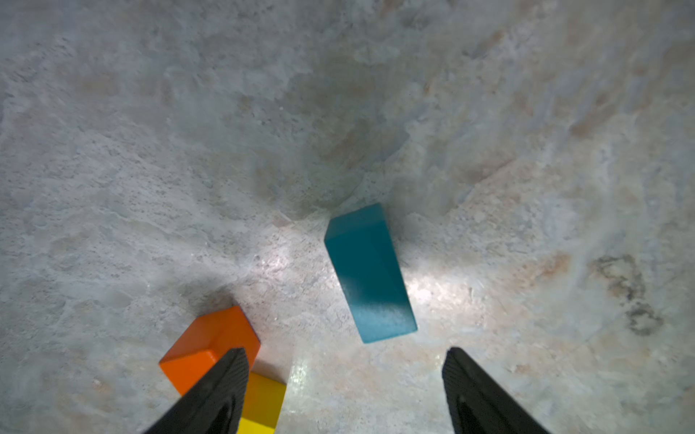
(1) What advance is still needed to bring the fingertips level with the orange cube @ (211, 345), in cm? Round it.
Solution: 1 centimeter
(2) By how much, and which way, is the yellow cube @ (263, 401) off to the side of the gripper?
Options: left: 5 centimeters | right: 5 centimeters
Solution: left: 5 centimeters
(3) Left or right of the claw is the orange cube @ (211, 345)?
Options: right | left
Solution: left
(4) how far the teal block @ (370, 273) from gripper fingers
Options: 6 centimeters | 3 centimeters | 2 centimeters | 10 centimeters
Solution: 3 centimeters
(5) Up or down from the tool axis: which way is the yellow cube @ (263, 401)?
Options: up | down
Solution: down
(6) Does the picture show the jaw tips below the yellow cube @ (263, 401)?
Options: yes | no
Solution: no
